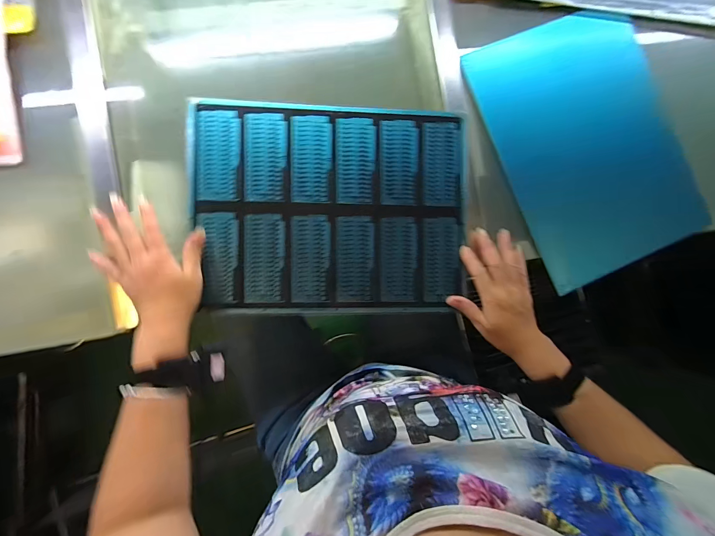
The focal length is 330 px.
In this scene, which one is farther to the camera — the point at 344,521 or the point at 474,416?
the point at 474,416

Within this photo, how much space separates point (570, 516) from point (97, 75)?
683 millimetres

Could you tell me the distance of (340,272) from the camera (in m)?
0.473

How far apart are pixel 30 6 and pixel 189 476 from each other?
621mm

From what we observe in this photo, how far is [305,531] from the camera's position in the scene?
0.662 ft

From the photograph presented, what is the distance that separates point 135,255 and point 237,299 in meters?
0.133

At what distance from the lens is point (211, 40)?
456 mm

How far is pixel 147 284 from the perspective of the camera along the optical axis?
1.270ft

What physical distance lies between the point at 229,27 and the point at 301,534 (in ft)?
1.893

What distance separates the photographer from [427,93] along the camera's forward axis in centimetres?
49.4

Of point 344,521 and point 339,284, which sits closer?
point 344,521

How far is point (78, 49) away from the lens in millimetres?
437

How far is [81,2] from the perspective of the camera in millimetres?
440

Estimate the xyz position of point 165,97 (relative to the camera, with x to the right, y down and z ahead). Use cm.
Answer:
(-26.8, -23.7, 45.6)

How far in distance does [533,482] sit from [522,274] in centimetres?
29.9

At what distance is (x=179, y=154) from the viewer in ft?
1.520

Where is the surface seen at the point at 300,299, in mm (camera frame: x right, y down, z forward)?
(-81, 44, 462)

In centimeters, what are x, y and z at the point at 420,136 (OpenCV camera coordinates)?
(9.4, -19.5, 48.6)

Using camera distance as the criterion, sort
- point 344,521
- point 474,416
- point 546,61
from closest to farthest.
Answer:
1. point 344,521
2. point 474,416
3. point 546,61

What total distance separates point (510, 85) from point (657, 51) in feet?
1.085

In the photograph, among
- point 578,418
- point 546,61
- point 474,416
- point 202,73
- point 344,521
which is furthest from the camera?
point 546,61

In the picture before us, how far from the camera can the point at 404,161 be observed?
19.13 inches

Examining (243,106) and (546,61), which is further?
(546,61)
